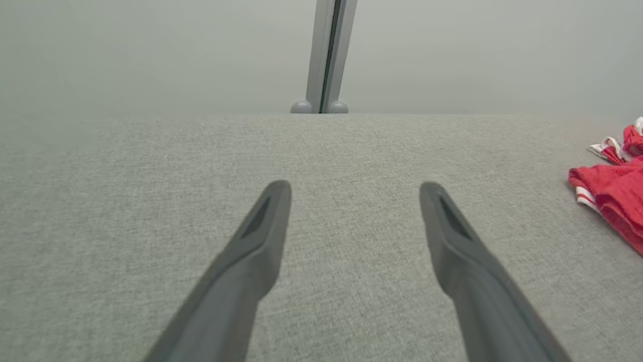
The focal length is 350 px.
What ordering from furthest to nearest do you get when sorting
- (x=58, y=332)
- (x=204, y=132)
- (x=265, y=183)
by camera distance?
(x=204, y=132) → (x=265, y=183) → (x=58, y=332)

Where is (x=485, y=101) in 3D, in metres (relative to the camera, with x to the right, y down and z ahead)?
(0.367, -0.178, 0.723)

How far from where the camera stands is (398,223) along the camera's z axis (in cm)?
21.0

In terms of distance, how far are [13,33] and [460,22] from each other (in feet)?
2.239

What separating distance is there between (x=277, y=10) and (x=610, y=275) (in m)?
0.531

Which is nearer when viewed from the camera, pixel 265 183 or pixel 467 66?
pixel 265 183

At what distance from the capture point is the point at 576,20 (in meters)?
0.636

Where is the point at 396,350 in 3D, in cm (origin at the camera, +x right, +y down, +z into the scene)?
(3.2, 7.3, 14.7)

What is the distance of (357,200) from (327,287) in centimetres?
7.0

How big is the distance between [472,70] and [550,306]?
2.001 ft

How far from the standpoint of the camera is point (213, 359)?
0.062m

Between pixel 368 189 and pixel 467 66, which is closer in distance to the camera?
pixel 368 189

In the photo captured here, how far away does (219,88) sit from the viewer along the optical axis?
588mm

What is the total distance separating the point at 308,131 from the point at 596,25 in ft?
2.473

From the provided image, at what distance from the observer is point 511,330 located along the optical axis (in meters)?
0.058

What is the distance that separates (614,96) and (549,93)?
222 millimetres

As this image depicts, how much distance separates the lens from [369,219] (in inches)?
8.31

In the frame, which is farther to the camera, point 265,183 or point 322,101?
point 322,101

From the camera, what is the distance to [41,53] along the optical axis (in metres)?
0.501

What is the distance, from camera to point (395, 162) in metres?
0.270

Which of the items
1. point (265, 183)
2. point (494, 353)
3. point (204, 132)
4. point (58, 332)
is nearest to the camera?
point (494, 353)

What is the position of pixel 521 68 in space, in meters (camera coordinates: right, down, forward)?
(0.431, -0.244, 0.686)

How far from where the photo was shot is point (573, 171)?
0.263m
